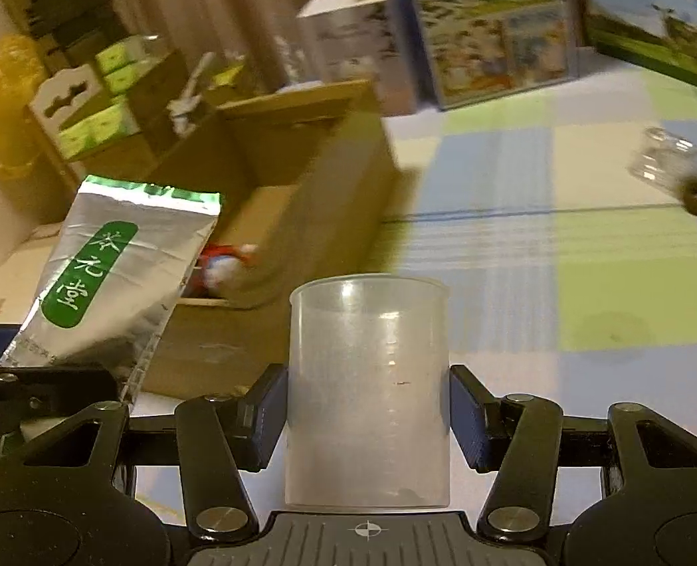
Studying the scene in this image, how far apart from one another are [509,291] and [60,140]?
4.433 ft

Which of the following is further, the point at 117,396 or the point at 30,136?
the point at 30,136

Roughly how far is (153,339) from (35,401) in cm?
6.1

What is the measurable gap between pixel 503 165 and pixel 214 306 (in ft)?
1.290

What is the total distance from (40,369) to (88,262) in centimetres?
5.7

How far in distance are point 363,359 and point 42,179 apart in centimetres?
187.8

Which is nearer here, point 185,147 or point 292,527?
point 292,527

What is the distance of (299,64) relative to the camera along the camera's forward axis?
5.874ft

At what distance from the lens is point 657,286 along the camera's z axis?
0.355 meters

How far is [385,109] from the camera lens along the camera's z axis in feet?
2.325

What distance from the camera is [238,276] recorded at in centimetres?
30.5

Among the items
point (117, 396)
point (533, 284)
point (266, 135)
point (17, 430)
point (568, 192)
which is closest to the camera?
point (17, 430)

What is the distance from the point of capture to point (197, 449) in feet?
0.255

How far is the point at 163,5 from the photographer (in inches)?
66.53

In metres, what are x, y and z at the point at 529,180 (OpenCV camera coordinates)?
(0.198, -0.111, 0.510)

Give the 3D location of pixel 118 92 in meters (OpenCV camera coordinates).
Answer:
(-0.789, -0.634, 1.469)

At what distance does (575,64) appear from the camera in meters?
0.630

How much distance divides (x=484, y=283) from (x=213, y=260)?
0.785ft

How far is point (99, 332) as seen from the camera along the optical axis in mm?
179

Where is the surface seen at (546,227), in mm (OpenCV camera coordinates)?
(191, -52, 450)

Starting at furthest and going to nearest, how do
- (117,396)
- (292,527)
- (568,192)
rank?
(568,192) > (117,396) > (292,527)

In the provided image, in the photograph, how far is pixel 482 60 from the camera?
0.626 m

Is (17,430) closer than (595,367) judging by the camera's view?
Yes
